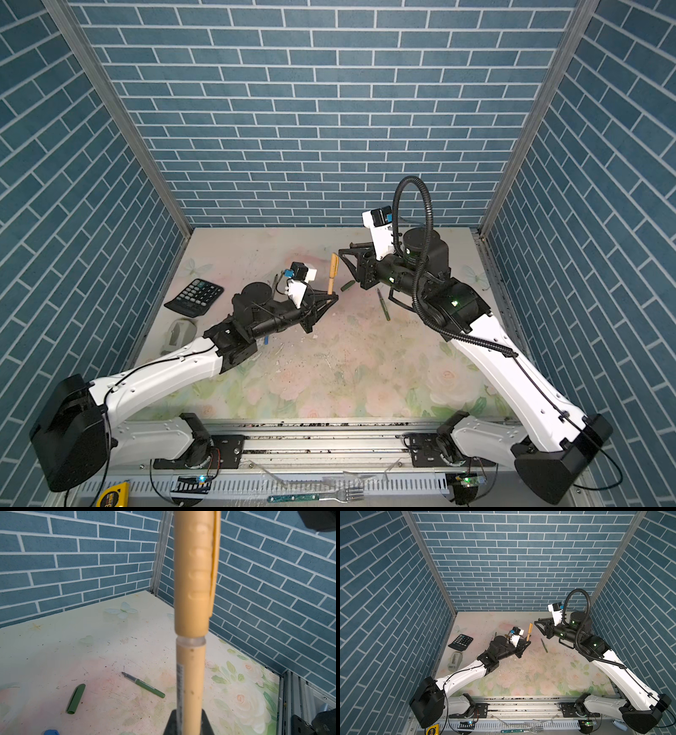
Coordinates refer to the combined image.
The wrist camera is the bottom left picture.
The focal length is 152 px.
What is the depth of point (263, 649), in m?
0.656
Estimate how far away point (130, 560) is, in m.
0.631
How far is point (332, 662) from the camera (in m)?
0.547
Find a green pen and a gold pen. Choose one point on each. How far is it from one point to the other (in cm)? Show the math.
Green pen: pixel (144, 685), depth ~ 38.5 cm
Gold pen: pixel (190, 691), depth ~ 6.2 cm
Offset across the image ~ 15.5 cm
Depth offset = 38.5 - 6.2 = 32.3 cm
Total distance = sqrt(offset across the image**2 + depth offset**2) = sqrt(15.5**2 + 32.3**2) = 35.8 cm
